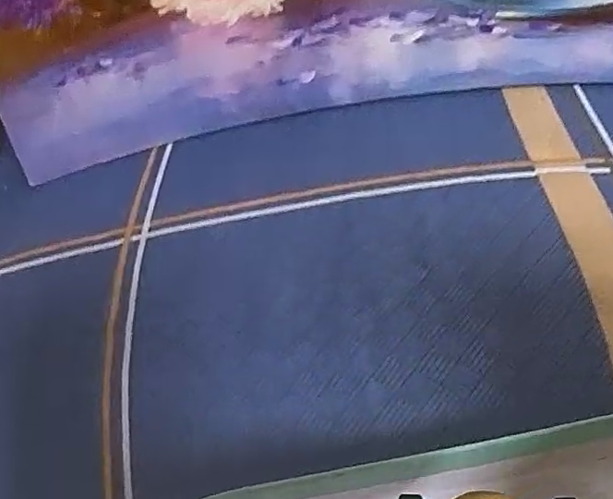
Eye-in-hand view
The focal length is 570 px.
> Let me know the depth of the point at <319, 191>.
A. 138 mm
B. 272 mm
B.
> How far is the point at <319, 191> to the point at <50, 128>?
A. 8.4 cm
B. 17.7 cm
B.
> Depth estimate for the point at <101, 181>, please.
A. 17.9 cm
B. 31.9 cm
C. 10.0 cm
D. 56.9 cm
B.
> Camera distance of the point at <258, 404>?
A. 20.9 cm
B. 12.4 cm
A.
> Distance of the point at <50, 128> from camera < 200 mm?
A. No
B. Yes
A.
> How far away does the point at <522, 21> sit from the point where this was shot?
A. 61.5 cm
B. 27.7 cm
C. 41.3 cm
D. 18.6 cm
B.
